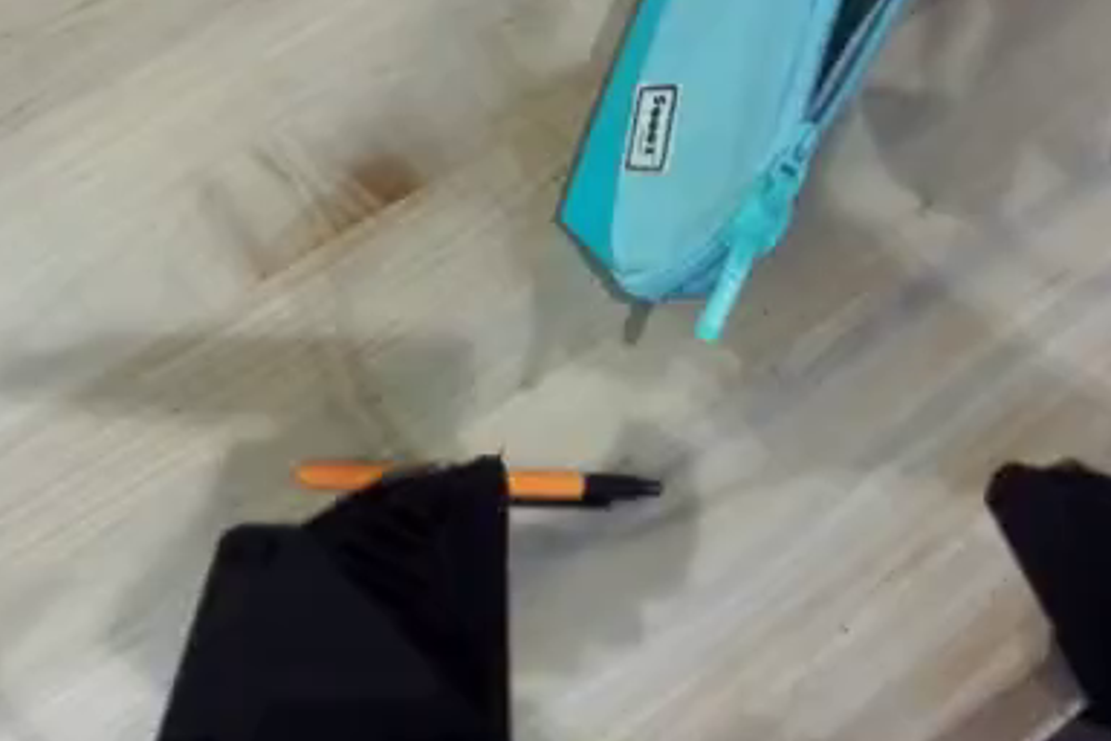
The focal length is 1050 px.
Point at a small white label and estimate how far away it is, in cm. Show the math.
Position in the image: (652, 120)
Endpoints: (646, 169), (659, 86)
Apparent span = √((659 − 646)² + (169 − 86)²) = 84 px
True span ≈ 3.1 cm
Distance from the camera = focal length × true span / apparent span = 1050 × 3.1 / 84 = 38.8 cm
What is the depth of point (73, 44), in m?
0.39
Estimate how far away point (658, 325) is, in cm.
44.3
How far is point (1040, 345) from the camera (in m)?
0.49
